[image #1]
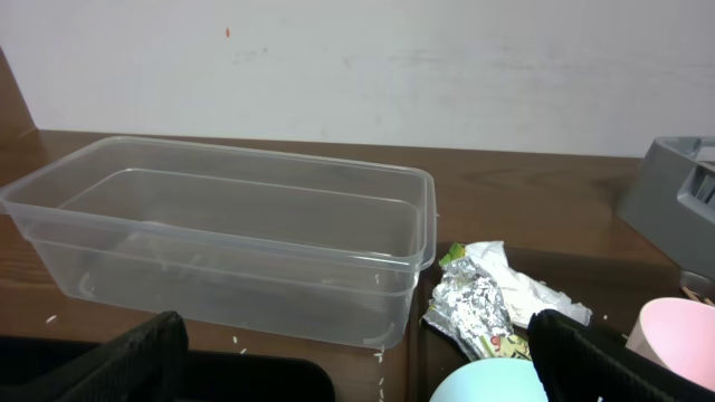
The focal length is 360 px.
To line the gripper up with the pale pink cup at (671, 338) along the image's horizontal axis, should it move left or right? right
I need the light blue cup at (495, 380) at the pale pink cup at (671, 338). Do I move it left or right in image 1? right
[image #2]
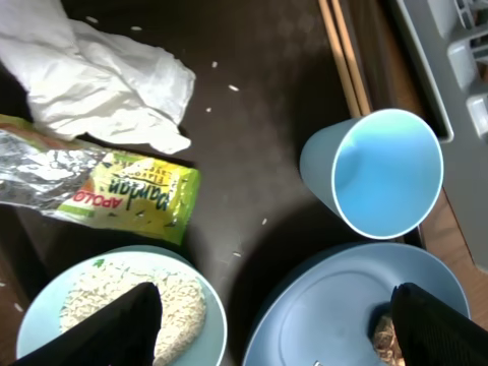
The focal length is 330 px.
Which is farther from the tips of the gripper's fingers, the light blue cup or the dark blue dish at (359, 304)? dark blue dish
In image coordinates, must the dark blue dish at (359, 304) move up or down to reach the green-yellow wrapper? up
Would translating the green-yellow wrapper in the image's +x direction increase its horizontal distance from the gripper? no
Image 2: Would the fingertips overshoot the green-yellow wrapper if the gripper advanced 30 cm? yes
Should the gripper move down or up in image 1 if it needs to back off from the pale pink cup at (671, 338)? up
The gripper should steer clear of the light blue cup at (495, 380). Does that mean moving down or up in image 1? up
